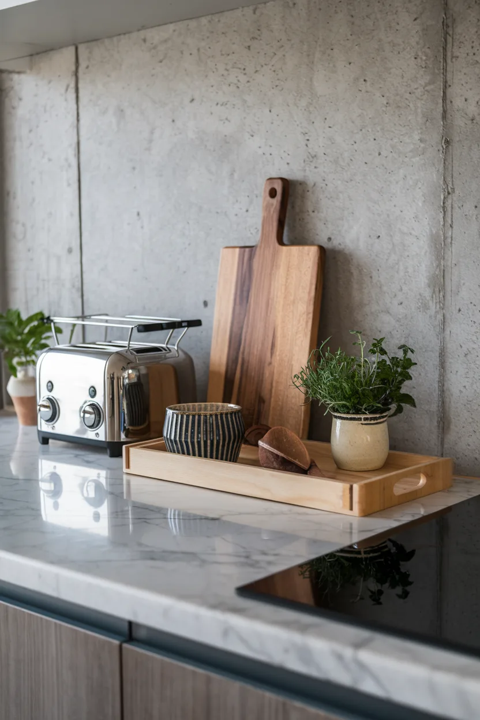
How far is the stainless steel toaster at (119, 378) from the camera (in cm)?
146.8
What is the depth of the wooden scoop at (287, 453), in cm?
121.7
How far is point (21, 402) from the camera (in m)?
1.779
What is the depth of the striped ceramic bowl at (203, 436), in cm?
123.5
